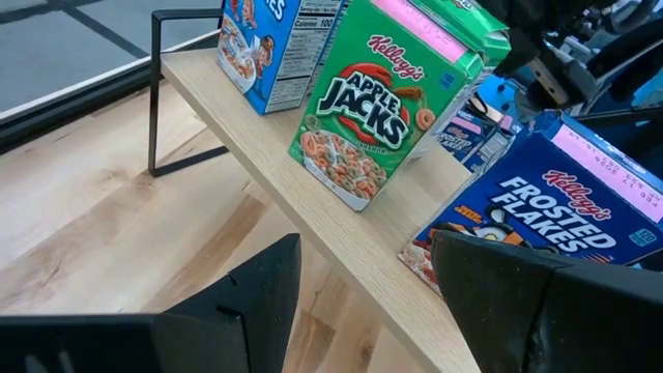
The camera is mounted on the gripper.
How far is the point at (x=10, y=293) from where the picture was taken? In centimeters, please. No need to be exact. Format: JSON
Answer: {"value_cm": 25}
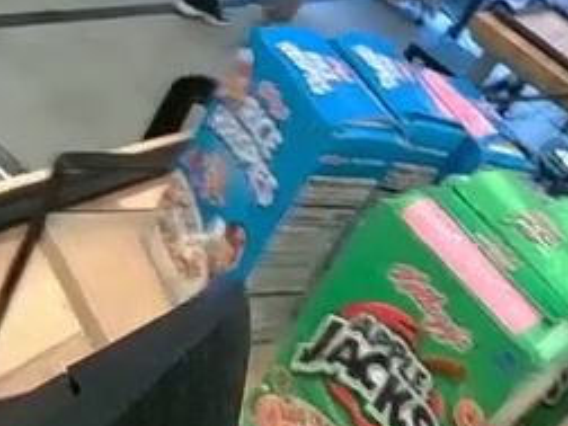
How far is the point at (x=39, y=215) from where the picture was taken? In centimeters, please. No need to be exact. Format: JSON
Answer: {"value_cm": 34}
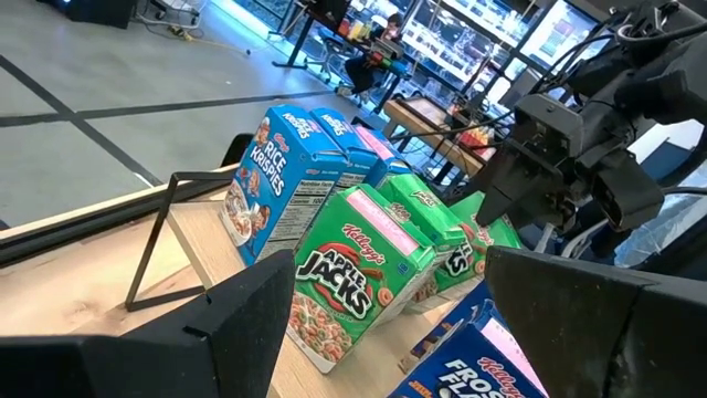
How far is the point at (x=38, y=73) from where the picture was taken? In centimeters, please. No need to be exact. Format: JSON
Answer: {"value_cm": 194}
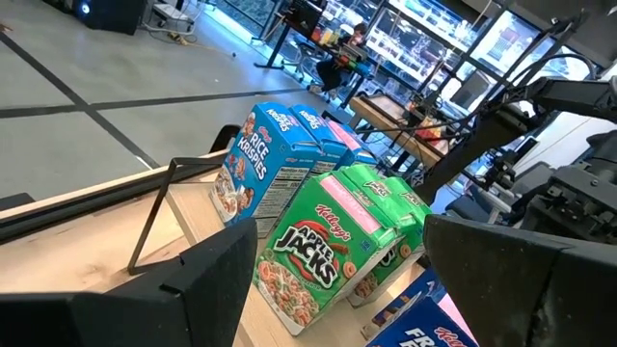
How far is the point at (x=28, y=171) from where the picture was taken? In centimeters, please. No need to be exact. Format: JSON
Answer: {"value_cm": 135}
